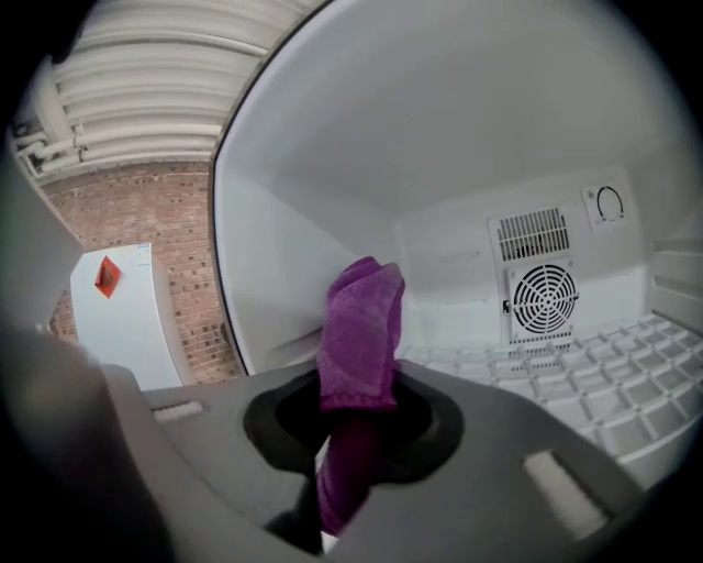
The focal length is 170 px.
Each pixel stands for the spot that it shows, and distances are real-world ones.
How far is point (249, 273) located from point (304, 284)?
3.6 cm

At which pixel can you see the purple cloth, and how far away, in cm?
[361, 320], 9.1 cm

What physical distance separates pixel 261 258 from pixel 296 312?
0.126ft

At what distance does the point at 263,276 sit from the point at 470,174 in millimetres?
184

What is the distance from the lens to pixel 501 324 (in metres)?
0.15

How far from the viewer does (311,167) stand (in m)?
0.09

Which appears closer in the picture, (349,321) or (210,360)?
(349,321)

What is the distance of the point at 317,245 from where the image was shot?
4.68 inches

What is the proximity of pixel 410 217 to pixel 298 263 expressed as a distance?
15.8 centimetres

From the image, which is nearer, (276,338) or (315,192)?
(276,338)

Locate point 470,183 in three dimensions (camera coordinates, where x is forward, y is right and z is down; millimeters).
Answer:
(132, 113, -96)

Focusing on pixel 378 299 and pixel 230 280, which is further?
pixel 378 299

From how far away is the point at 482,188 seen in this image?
13.8 centimetres

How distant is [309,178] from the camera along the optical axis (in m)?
0.10

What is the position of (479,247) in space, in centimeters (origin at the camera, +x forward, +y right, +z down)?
(15.8, 13.6, -3.5)

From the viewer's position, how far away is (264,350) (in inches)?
3.17

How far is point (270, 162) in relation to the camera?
73mm

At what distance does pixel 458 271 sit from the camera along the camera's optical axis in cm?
17.4
